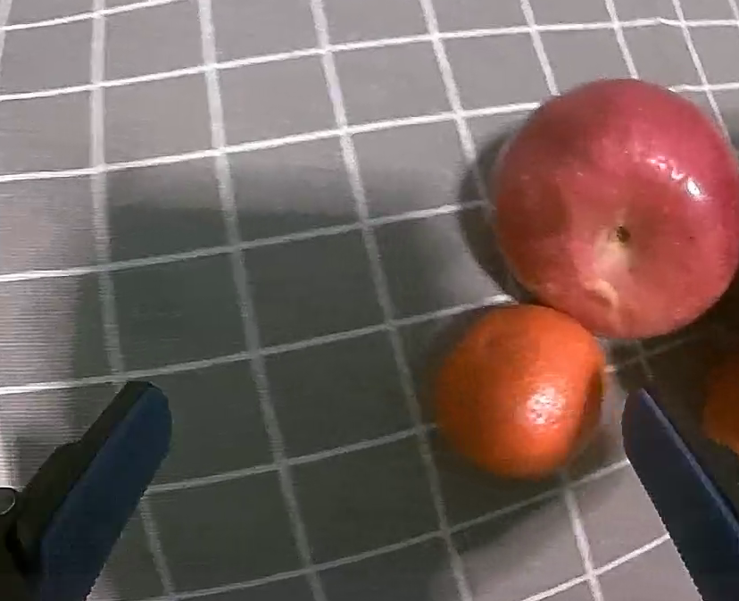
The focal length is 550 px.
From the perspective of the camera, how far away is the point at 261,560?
0.140m

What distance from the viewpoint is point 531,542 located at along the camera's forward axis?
152mm

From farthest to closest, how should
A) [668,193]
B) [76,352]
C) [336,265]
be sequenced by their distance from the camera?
[336,265] > [76,352] > [668,193]

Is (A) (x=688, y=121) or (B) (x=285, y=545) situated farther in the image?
(B) (x=285, y=545)

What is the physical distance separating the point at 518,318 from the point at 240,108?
0.110 m

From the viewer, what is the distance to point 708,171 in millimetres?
112

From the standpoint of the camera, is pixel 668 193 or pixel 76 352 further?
pixel 76 352

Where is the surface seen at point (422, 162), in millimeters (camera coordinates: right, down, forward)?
(17, -45, 174)

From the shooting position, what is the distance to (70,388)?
13.7 cm

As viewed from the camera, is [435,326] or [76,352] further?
[435,326]

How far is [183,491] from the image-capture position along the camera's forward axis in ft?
0.459

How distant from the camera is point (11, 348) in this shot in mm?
134

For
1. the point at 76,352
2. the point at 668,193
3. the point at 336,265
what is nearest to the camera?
the point at 668,193

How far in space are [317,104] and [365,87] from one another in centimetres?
1.8

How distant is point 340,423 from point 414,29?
0.448ft

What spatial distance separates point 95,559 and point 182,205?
111 millimetres

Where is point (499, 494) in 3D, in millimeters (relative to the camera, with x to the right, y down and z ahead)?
(38, 59, 155)

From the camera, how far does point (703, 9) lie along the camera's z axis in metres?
0.193

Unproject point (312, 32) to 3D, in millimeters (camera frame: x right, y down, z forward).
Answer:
(-21, -93, 174)

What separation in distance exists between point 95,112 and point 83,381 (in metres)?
0.087

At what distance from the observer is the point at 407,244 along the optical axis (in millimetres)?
169

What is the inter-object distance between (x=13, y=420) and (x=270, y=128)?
0.121 metres

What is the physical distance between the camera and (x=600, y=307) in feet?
0.433
